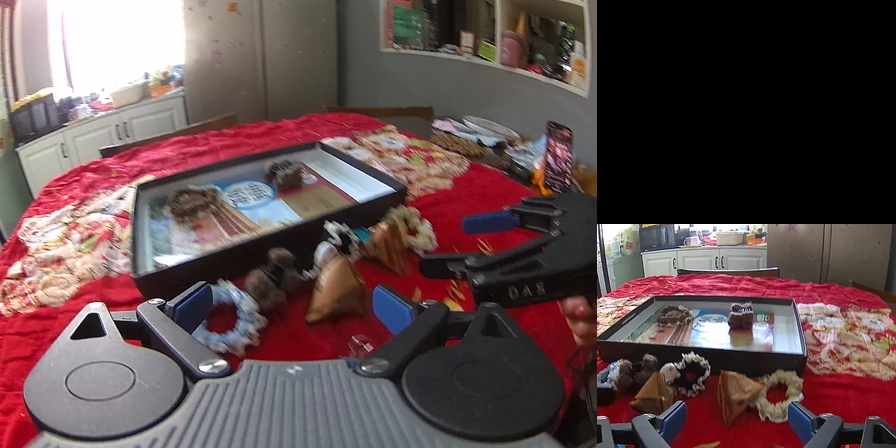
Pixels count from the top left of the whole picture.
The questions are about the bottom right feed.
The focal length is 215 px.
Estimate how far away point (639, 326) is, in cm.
40.2
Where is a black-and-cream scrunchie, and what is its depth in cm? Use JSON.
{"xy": [693, 377], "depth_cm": 24.7}
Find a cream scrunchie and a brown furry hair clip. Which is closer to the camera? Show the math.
Cream scrunchie: pixel (779, 394), depth ≈ 24.6 cm
Brown furry hair clip: pixel (740, 315), depth ≈ 37.0 cm
Depths: 24.6 < 37.0
Closer to the camera: cream scrunchie
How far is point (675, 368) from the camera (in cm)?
23.1
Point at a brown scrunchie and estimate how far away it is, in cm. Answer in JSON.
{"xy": [674, 313], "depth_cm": 42.2}
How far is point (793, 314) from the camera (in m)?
0.405
